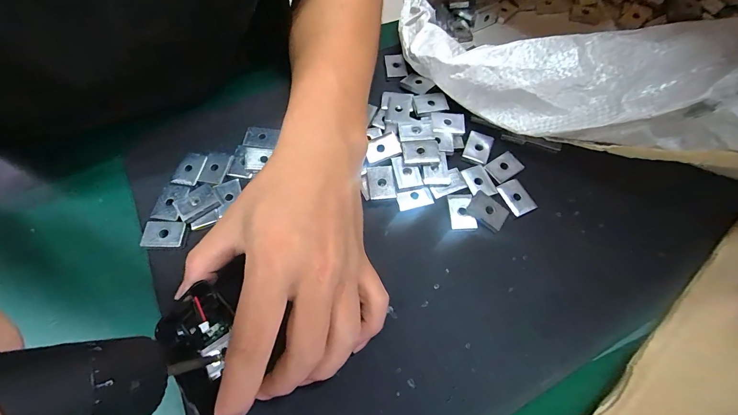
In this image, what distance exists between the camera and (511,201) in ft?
0.836

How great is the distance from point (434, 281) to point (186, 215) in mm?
180

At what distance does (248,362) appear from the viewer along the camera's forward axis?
0.155 metres

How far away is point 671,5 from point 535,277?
0.360m

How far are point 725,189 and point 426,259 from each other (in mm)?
244

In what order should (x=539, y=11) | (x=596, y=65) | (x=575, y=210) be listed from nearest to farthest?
1. (x=596, y=65)
2. (x=575, y=210)
3. (x=539, y=11)

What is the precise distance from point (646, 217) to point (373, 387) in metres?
0.242

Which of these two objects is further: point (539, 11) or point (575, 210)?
point (539, 11)

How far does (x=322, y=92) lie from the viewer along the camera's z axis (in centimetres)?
21.5

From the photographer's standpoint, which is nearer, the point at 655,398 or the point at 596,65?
the point at 655,398

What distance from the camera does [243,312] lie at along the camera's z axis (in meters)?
0.161

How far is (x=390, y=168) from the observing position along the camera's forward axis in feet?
0.844

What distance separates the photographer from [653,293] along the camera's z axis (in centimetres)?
22.4

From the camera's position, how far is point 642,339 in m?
0.211

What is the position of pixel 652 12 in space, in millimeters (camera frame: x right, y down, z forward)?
(304, -209, 359)

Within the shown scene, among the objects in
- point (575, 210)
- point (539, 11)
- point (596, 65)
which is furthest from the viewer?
point (539, 11)

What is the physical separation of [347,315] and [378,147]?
13.4cm

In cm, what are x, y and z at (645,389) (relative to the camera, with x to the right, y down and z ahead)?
(16.2, 10.7, 19.6)

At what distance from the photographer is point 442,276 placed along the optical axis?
0.233 meters

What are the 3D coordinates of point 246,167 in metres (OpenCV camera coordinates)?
(-0.096, -0.031, 0.261)

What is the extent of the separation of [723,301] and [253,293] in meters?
0.291

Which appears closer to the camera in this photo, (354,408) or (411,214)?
(354,408)

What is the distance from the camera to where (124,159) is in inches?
10.53
